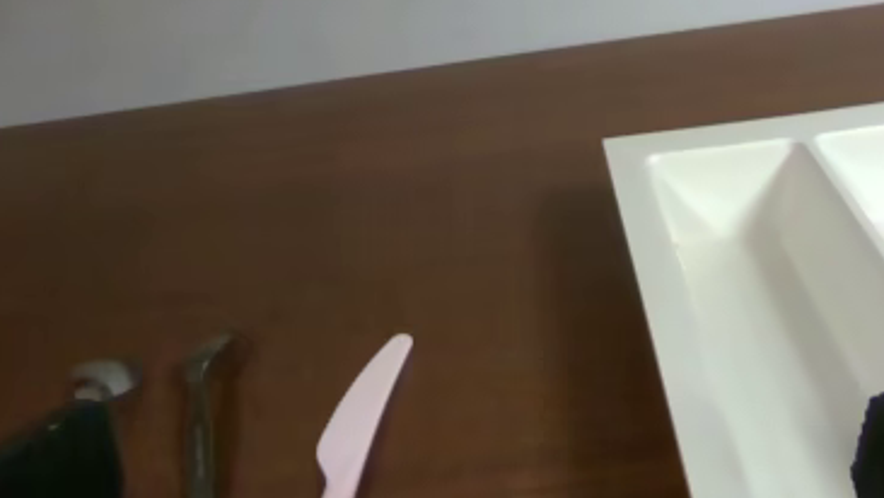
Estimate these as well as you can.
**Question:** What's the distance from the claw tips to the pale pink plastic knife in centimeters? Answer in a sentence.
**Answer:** It measures 24.0cm.

